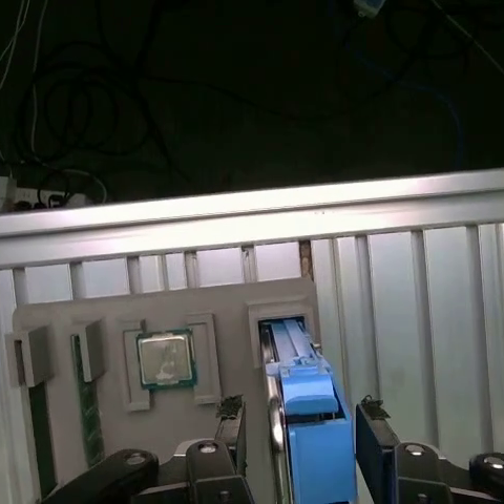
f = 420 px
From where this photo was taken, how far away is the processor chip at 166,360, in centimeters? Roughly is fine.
27 cm.
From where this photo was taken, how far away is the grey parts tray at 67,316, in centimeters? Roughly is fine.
28 cm.
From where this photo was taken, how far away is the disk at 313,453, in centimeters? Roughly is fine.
13 cm.
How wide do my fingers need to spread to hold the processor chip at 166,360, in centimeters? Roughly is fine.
Something like 4 cm.
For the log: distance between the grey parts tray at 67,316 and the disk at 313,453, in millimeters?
It comes to 207 mm.
